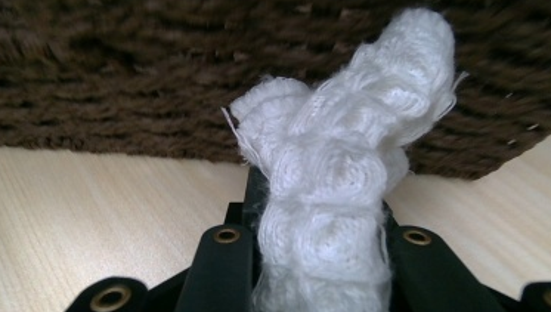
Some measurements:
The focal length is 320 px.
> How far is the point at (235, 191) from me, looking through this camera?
13.9 cm
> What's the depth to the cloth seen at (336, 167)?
6.5 cm
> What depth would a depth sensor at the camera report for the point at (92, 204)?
13.5 cm
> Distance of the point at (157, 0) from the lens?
6.8 cm
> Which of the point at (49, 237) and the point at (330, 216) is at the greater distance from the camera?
the point at (49, 237)
